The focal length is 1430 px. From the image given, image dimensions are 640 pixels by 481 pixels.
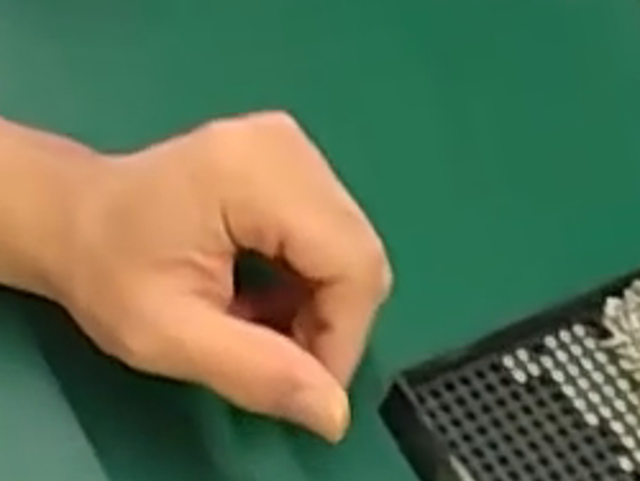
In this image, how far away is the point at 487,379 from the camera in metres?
0.48

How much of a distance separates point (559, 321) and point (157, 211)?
15.8 centimetres

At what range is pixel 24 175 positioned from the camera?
17.43 inches

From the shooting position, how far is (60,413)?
465mm

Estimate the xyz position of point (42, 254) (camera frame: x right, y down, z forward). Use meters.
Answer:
(-0.087, 0.004, 0.443)

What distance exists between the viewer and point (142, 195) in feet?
1.40

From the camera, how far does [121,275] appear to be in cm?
42.4

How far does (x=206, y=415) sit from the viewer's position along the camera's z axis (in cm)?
46.1

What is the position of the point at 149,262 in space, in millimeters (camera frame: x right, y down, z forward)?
(-50, 6, 420)

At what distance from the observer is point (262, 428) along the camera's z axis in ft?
1.53

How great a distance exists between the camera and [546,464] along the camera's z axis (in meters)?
0.47

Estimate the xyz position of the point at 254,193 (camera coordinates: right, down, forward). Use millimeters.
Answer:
(-19, -14, 418)

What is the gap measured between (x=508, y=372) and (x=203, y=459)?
106 millimetres

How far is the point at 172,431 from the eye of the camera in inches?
18.18

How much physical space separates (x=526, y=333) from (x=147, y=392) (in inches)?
5.15

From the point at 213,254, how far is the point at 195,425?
0.07m
